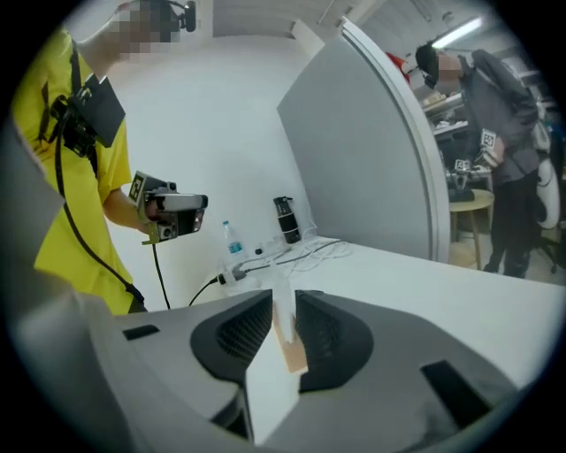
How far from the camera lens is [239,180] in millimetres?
659

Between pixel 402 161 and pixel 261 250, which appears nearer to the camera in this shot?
pixel 402 161

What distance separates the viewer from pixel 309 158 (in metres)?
0.560

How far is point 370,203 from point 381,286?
0.908ft

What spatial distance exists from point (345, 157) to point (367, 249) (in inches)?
12.77

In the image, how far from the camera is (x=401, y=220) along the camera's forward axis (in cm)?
33.0

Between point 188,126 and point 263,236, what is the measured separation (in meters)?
0.764

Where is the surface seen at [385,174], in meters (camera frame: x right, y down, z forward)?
(0.300, -0.151, 0.328)

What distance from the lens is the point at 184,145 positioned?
556mm

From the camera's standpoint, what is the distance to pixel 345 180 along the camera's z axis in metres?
0.455

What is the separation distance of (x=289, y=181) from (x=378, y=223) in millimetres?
509

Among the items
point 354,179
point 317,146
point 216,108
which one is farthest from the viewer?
point 216,108

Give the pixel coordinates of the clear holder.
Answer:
(284,328)

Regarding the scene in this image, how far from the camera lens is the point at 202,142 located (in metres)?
0.585

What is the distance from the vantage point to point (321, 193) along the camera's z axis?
0.583m

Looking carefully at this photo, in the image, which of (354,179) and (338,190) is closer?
(354,179)

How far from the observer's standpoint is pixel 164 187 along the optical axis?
0.777ft

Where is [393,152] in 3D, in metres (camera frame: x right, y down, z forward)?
(0.302, -0.203, 0.283)
